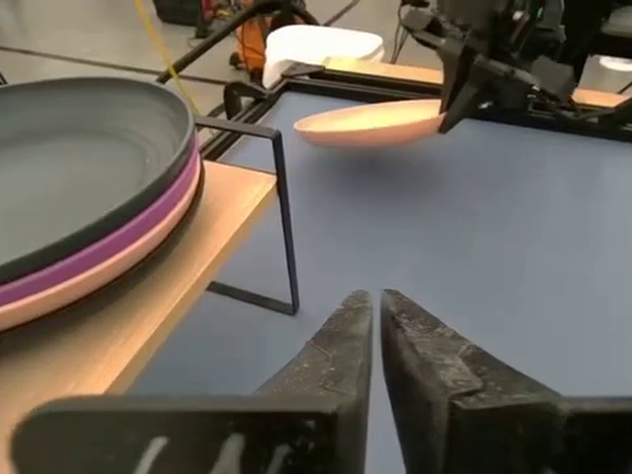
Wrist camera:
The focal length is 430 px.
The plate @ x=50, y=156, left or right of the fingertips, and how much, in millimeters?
Just about 182 mm to the left.

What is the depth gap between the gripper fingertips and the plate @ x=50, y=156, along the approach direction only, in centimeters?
About 15.6 cm along the axis.

